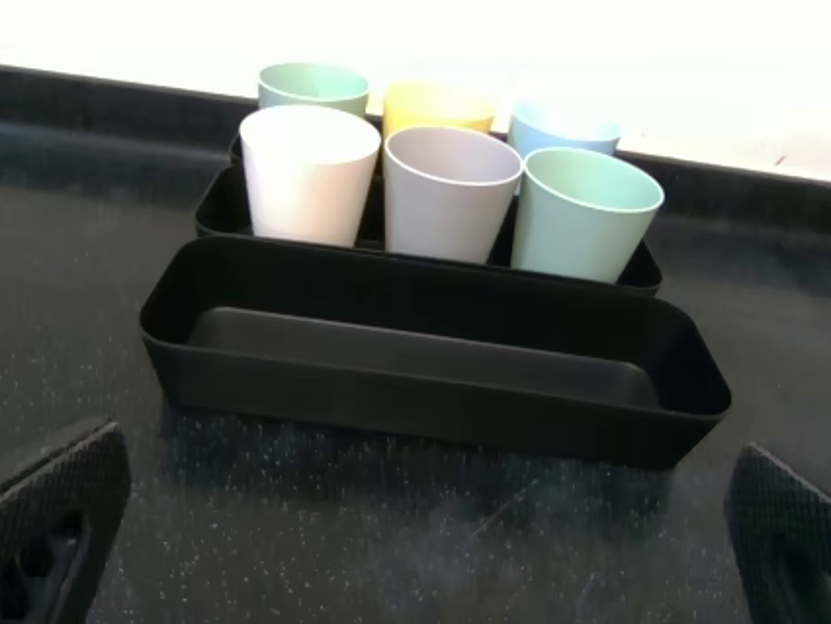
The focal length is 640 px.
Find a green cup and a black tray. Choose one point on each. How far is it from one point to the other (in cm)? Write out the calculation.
Green cup: pixel (575, 231), depth ≈ 32.5 cm
Black tray: pixel (315, 333), depth ≈ 33.9 cm
Offset across the image ≈ 14.5 cm
Depth offset = 33.9 - 32.5 = 1.4 cm
Total distance = √(offset across the image² + depth offset²) = √(14.5² + 1.4²) = 14.6 cm
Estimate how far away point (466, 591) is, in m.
0.231
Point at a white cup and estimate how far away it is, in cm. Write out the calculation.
Position in the image: (298, 132)
Edge pixels: (244, 165), (368, 180)
Apparent size = √((368 - 244)² + (180 - 165)²) = 125 px
Physical size ≈ 6.6 cm
Distance = focal length · physical size / apparent size = 640 · 6.6 / 125 = 33.8 cm
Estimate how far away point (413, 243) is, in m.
0.348
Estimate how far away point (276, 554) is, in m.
0.234
